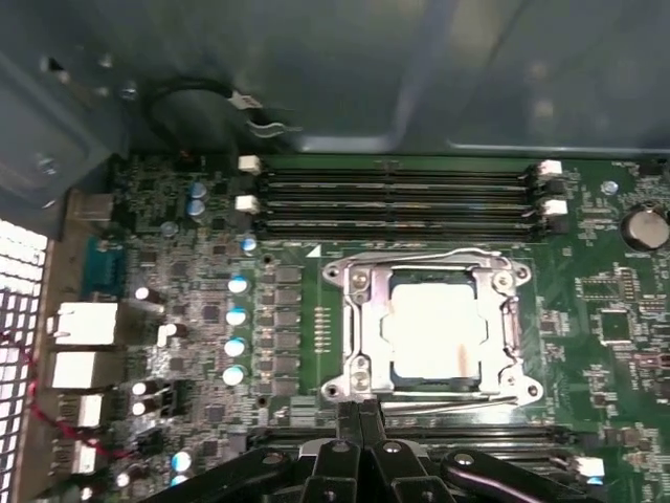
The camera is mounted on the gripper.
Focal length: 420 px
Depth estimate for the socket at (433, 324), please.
19 cm

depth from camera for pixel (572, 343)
20 cm

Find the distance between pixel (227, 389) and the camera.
19 cm

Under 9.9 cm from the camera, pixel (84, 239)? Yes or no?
No

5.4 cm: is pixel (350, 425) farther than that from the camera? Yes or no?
Yes

